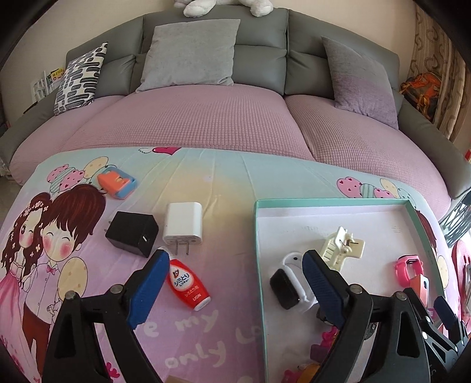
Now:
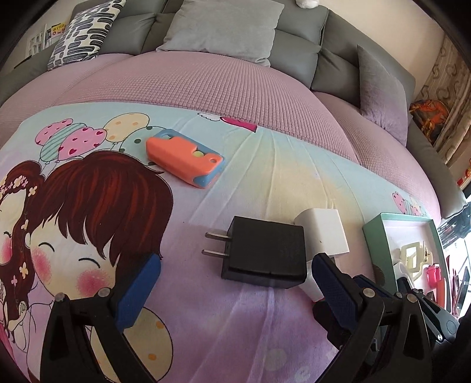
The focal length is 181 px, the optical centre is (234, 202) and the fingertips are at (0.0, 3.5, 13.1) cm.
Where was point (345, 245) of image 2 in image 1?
[194, 229]
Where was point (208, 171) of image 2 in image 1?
[118, 189]
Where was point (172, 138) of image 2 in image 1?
[110, 172]
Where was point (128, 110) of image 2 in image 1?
[98, 154]
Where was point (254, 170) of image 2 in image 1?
[154, 183]
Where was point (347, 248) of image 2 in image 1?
[196, 232]
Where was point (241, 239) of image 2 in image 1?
[114, 222]
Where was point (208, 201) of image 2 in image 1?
[121, 207]
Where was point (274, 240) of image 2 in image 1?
[129, 223]
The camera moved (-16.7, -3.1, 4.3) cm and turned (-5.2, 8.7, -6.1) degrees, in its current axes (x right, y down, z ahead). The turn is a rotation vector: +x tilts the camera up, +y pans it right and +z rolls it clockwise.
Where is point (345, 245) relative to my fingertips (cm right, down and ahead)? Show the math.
In image 1: (194, 229)
Lens distortion: too large to triangulate
Depth: about 13.0 cm
Right of the camera: about 9.4 cm
Down from the camera: about 3.6 cm
Offset = (right, down, depth) - fingertips = (9.4, 3.6, 13.0) - (0.0, 3.5, 13.1) = (9.4, 0.1, -0.1) cm
Between the fingers? no
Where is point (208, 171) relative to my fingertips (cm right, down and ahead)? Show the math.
In image 1: (118, 189)
Lens distortion: too large to triangulate
Depth: about 14.2 cm
Right of the camera = (x - centre x) * depth / focal length = (208 - 234) * 14.2 / 181 = -2.0 cm
Down from the camera = (y - centre y) * depth / focal length = (171 - 202) * 14.2 / 181 = -2.4 cm
Offset = (right, down, depth) - fingertips = (-2.0, -2.4, 14.2) - (0.0, 3.5, 13.1) = (-2.0, -5.9, 1.1) cm
Between the fingers? no
